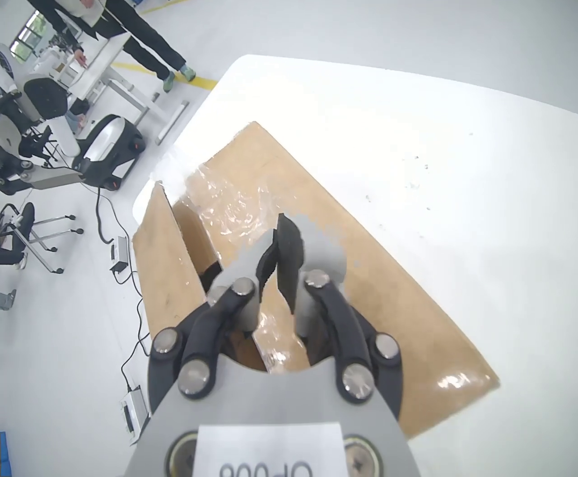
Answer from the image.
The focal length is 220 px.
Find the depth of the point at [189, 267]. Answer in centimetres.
20.3 centimetres.
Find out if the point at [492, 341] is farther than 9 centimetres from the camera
Yes.
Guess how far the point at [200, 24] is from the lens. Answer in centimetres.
238.0 centimetres.
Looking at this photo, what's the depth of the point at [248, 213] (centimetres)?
21.0 centimetres.
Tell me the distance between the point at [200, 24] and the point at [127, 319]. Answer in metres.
3.184 metres.
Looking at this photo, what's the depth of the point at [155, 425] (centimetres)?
4.8 centimetres.
